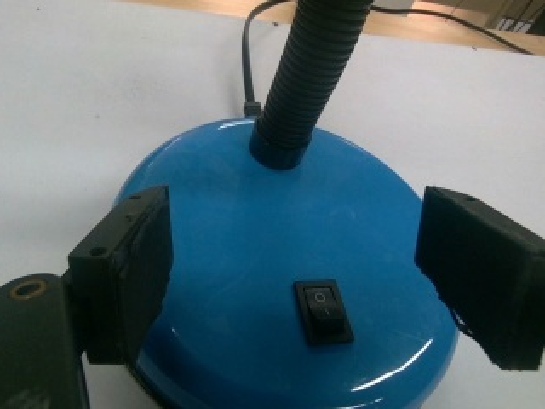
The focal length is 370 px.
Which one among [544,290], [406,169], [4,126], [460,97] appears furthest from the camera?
[460,97]

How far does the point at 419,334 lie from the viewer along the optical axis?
12.5cm

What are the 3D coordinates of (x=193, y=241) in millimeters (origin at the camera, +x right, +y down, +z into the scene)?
(-27, 13, 126)

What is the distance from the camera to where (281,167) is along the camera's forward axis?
6.16 inches

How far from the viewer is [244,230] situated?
5.24 inches

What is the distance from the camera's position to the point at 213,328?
110 mm

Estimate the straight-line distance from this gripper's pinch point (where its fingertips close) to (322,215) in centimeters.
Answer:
3.8

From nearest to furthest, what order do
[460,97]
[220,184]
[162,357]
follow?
[162,357]
[220,184]
[460,97]

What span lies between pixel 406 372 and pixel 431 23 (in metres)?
0.481

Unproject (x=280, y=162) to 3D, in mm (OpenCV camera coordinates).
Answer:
(3, -17, 155)

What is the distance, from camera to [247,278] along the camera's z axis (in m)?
0.122

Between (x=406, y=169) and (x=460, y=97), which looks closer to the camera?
(x=406, y=169)

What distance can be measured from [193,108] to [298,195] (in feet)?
0.322

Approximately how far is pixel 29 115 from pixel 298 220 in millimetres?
145

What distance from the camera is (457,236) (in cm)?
9.0

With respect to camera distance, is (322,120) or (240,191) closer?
(240,191)

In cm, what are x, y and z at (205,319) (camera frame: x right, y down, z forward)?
(-2.0, 3.5, 11.1)

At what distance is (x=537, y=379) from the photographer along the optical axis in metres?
0.150

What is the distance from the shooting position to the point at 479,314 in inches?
3.23

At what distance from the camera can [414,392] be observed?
0.379 feet

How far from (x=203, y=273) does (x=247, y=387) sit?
0.121 feet

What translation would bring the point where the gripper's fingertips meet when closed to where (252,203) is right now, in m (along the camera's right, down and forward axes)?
(-0.013, -0.002, 0.030)

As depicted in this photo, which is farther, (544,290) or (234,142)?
(234,142)

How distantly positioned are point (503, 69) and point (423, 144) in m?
0.194

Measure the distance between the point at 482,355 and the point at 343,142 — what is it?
0.109 meters

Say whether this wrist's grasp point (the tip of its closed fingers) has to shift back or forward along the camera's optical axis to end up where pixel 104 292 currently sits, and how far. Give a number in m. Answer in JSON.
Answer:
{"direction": "back", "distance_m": 0.049}

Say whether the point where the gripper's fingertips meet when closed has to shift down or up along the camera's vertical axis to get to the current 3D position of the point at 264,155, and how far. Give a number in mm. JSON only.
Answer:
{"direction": "up", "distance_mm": 22}
